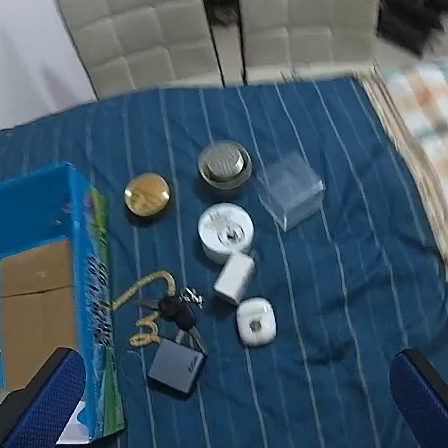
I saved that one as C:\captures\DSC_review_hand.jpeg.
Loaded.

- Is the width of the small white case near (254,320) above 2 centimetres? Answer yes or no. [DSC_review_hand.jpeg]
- yes
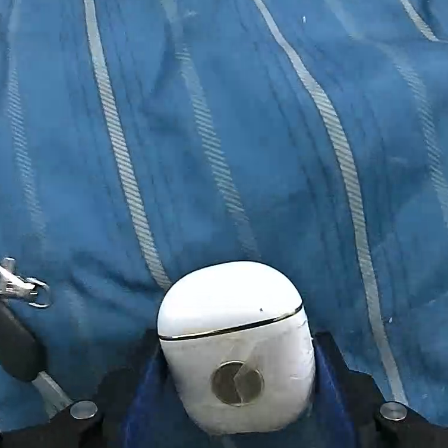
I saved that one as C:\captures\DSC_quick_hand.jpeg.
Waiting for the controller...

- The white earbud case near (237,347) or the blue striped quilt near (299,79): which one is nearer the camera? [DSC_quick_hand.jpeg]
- the white earbud case
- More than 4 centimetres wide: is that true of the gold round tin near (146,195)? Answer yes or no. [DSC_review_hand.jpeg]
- yes
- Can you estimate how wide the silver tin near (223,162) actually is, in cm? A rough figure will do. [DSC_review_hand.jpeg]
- 8 centimetres
